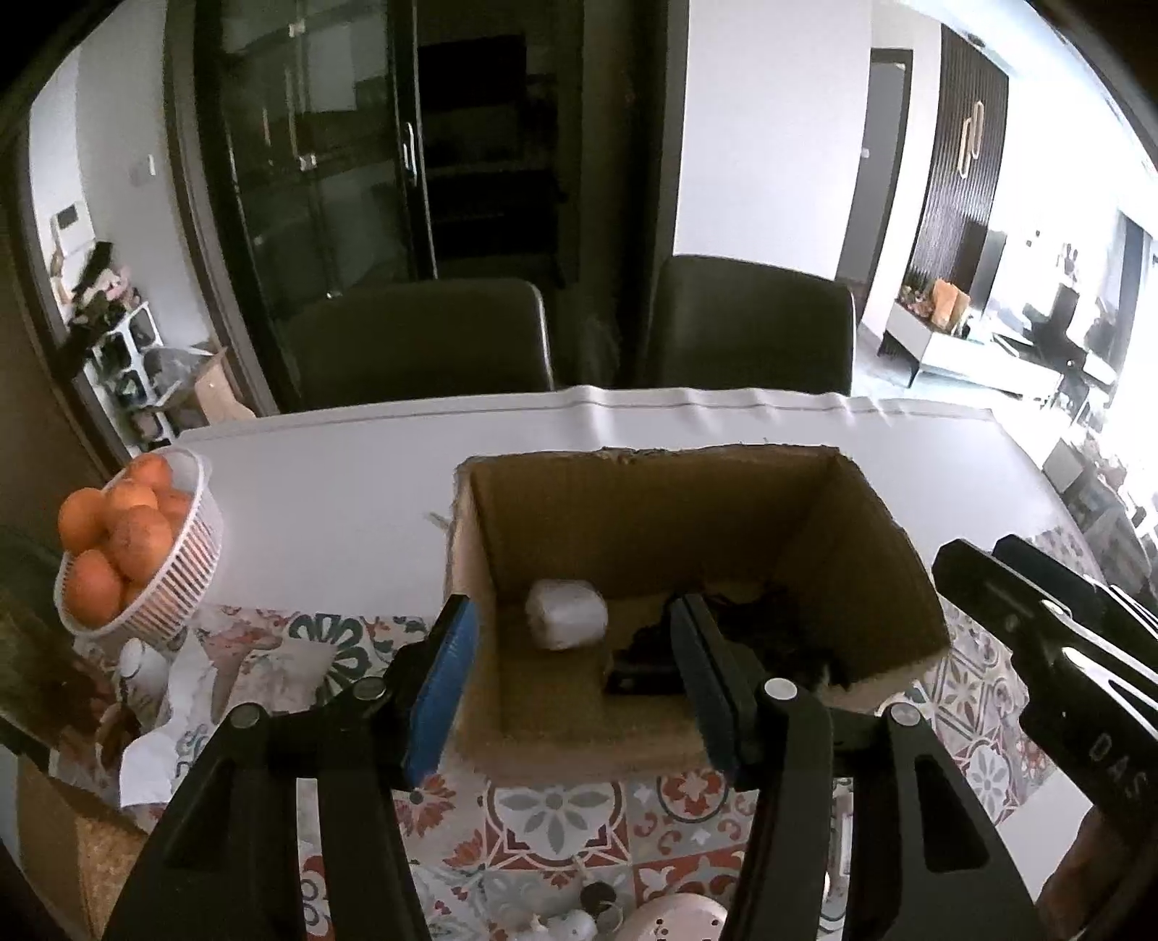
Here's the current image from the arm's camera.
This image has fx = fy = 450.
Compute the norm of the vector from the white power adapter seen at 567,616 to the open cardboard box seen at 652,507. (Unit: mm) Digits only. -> 87
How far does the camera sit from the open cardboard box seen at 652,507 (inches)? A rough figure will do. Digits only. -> 10
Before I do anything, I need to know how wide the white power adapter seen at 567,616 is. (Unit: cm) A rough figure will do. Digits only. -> 5
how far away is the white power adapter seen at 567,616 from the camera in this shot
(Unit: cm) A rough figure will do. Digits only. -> 27
